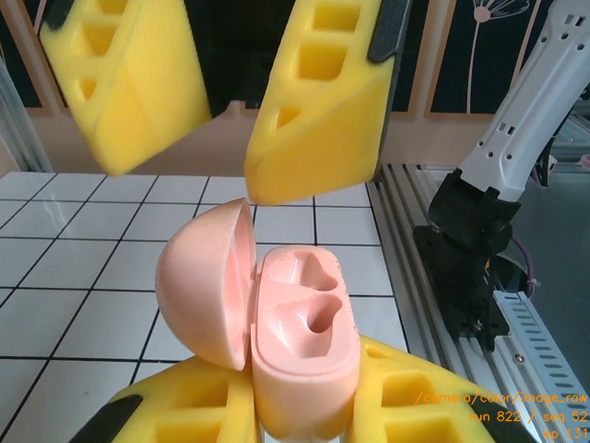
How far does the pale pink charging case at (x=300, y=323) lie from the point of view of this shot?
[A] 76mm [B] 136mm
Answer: A
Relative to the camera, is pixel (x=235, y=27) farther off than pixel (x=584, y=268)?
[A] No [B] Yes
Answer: A
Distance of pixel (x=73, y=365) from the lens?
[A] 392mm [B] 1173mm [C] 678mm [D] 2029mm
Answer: A
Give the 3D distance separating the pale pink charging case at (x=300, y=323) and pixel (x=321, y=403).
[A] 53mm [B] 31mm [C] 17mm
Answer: C
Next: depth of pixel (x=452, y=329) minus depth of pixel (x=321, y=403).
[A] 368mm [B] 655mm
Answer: A
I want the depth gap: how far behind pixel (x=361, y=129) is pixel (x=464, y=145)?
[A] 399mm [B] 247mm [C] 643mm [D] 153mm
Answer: C
